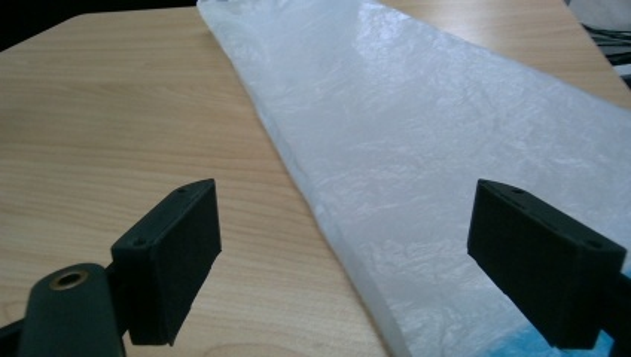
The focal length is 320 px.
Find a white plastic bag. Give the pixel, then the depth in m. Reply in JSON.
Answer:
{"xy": [447, 149], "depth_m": 0.216}

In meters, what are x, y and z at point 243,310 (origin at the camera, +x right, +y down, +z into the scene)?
(-0.035, 0.065, 0.158)

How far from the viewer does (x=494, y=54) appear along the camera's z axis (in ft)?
0.960

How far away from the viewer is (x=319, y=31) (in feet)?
1.289

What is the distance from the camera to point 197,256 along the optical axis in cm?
8.3

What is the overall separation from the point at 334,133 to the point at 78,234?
0.187m

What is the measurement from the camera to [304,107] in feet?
0.907

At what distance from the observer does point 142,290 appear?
0.065 meters

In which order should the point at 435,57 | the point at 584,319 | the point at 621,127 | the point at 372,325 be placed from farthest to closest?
the point at 435,57, the point at 621,127, the point at 372,325, the point at 584,319

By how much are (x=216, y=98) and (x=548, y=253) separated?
29.6 centimetres

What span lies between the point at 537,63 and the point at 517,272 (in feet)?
0.896

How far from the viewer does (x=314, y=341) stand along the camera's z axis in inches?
5.63

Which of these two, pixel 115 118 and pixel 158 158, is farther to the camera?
pixel 115 118

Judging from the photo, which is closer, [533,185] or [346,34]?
[533,185]

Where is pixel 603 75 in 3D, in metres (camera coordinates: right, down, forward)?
(0.225, -0.080, 0.251)

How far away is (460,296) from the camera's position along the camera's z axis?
0.149 m

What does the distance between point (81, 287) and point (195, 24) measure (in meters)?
0.508

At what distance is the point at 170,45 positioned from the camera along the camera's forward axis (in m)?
0.430
